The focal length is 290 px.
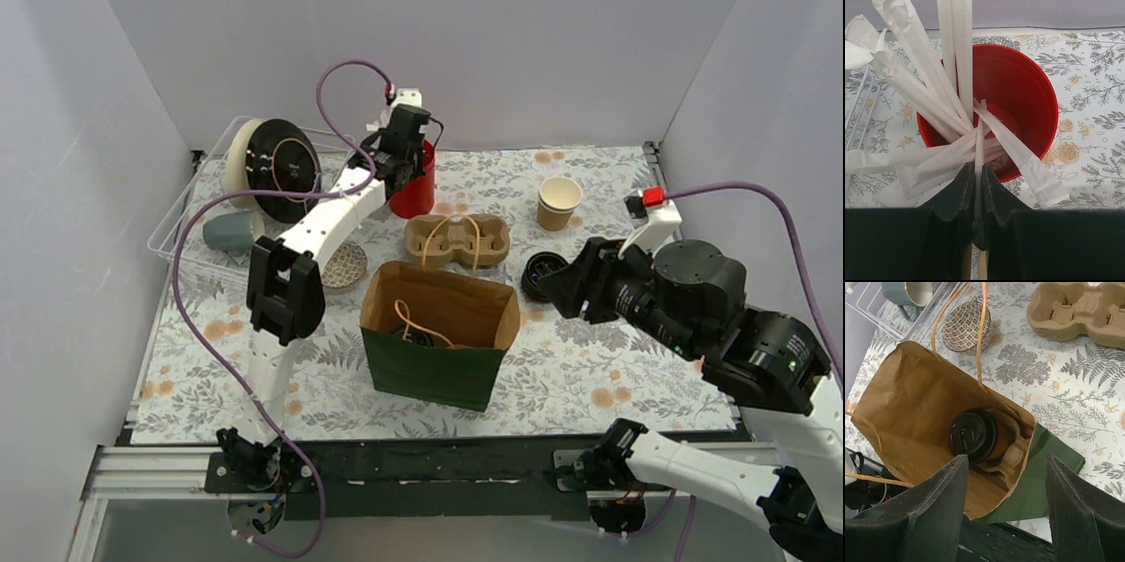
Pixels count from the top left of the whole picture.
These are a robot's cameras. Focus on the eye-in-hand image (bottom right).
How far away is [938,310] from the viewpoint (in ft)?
2.423

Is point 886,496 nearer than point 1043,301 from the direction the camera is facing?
No

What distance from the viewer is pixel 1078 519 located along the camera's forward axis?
0.076m

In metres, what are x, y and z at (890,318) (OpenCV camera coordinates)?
(-0.266, -0.292, 0.832)

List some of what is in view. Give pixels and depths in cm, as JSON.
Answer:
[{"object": "takeout coffee", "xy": [973, 435], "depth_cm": 44.1}, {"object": "open paper bag", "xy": [913, 408], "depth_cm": 40.7}]

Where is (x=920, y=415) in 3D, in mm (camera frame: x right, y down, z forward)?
(-92, -9, 420)

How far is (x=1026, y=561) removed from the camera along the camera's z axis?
1.561 ft

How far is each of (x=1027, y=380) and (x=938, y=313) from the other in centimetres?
32.7

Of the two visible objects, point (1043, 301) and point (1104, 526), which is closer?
point (1104, 526)

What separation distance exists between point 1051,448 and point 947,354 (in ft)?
1.466

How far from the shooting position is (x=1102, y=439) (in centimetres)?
46.5

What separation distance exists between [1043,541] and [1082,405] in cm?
24.3

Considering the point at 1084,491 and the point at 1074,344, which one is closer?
the point at 1084,491

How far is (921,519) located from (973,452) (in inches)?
14.05

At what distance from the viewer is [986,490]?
0.411m

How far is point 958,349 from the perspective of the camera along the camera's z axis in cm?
62.6

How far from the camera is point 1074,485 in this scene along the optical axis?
97 millimetres

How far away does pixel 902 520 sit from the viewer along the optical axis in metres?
0.067
